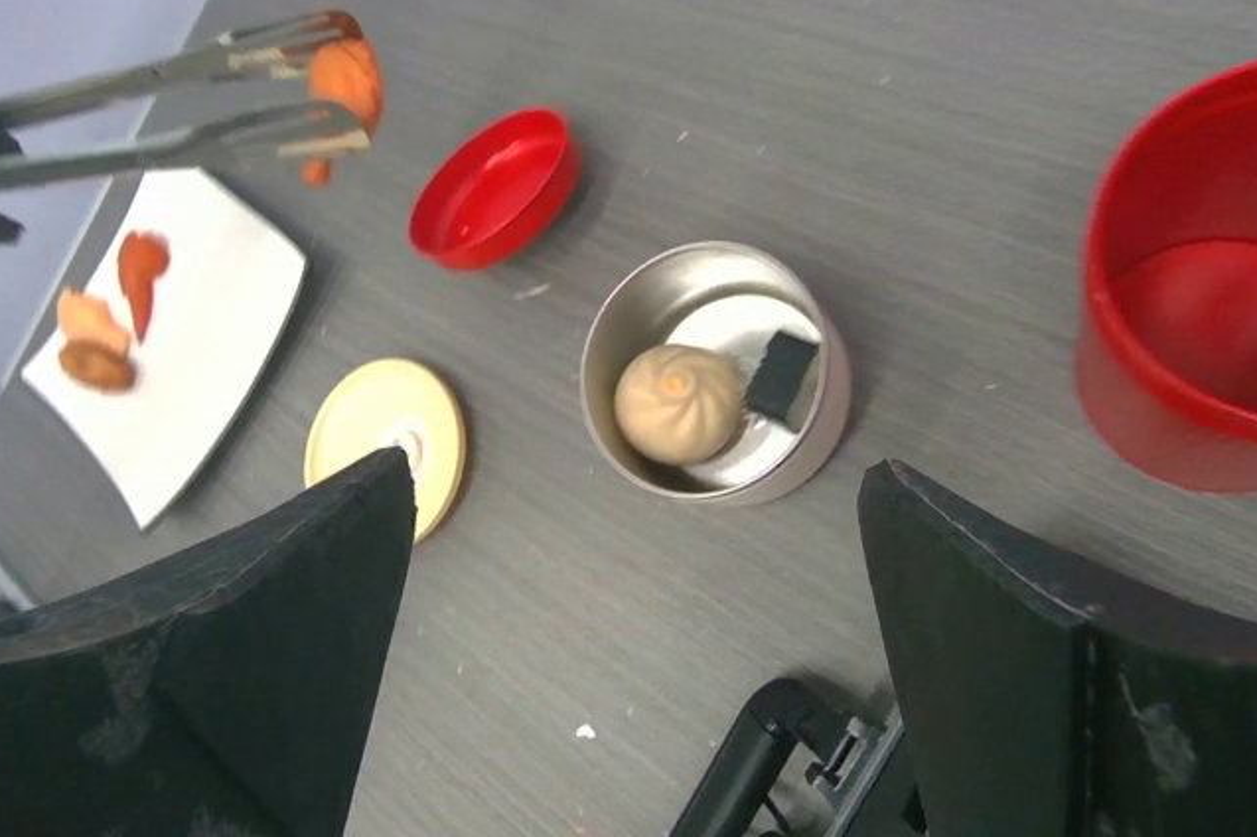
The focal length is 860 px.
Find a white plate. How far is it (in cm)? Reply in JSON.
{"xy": [152, 427], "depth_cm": 59.3}
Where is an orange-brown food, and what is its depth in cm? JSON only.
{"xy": [87, 362], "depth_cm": 61.4}
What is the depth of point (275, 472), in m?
0.56
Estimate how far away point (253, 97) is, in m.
0.65
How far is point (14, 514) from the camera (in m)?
0.66
